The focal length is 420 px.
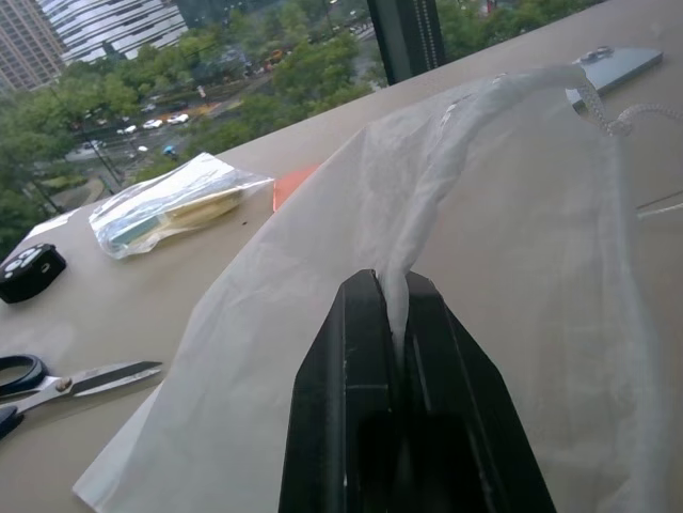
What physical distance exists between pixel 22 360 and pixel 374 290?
35.7 cm

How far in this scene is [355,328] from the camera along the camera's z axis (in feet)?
0.227

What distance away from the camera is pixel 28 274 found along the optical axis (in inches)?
16.98

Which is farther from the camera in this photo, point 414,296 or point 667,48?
point 667,48

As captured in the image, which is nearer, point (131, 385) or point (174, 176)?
point (131, 385)

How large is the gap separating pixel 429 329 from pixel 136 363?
253mm

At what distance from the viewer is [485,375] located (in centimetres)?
6.4

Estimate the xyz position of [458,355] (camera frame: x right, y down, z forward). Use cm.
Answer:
(1.8, 1.5, 6.6)

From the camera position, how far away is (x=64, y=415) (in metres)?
0.266

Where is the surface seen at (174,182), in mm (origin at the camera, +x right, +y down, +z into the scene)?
(-200, -93, 504)

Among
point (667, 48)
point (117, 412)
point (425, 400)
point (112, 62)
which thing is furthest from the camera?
point (112, 62)

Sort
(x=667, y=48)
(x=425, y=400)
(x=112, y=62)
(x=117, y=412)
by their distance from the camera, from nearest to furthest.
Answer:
(x=425, y=400), (x=117, y=412), (x=667, y=48), (x=112, y=62)

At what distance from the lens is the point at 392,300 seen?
7.4 centimetres

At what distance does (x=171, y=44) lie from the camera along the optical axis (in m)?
1.006

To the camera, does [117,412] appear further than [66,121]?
No

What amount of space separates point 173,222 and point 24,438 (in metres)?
0.228

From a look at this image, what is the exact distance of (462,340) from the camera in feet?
0.224

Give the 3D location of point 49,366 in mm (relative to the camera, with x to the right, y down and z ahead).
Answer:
(-219, 79, 313)

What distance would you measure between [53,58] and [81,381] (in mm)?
974

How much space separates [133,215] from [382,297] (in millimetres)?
448

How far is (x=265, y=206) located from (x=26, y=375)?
0.241 metres

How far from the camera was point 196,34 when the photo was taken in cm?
101.7

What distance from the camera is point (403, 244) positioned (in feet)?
0.267
